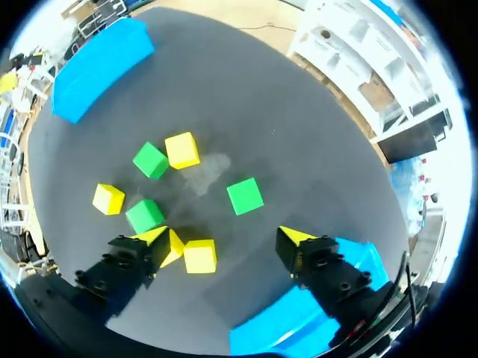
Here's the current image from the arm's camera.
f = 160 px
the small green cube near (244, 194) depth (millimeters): 150
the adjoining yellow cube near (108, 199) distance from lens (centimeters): 15
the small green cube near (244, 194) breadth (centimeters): 3
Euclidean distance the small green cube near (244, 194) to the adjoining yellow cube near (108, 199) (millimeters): 161
